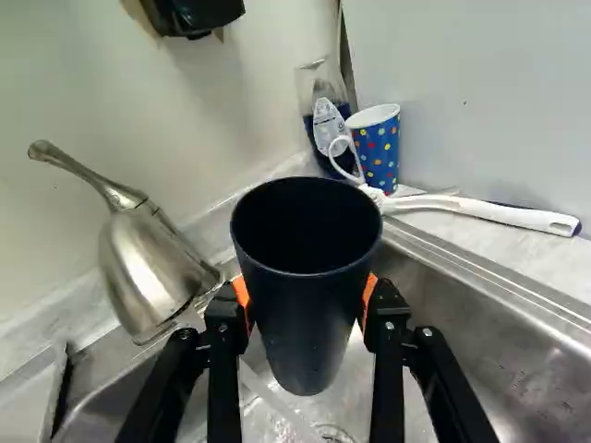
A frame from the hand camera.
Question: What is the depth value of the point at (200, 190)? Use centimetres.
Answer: Roughly 41.1 centimetres from the viewpoint.

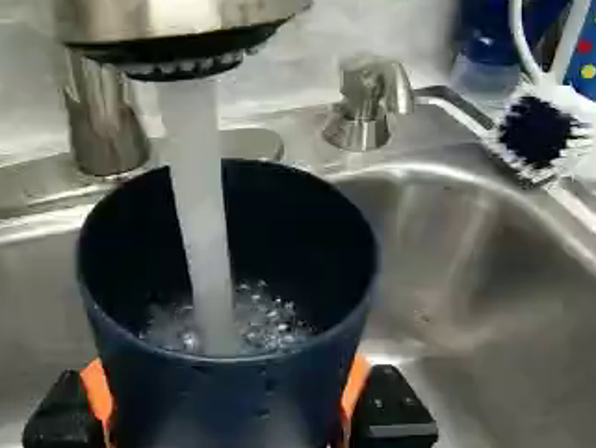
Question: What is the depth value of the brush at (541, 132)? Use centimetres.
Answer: Roughly 32.5 centimetres from the viewpoint.

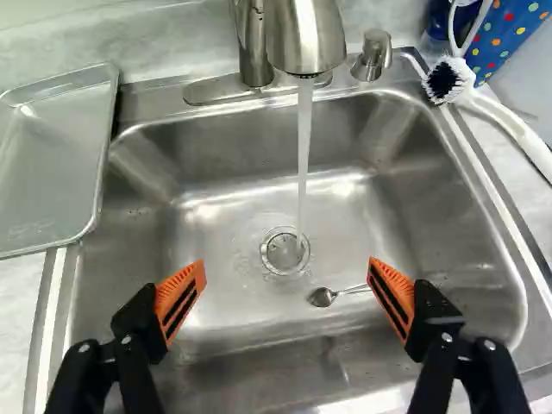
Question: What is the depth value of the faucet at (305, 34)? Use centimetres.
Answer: Roughly 11.9 centimetres from the viewpoint.

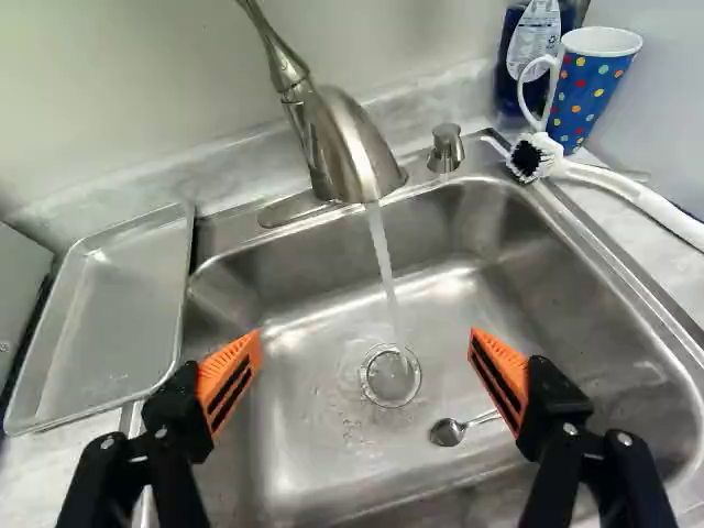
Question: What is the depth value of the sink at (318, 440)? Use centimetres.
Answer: Roughly 44.7 centimetres from the viewpoint.

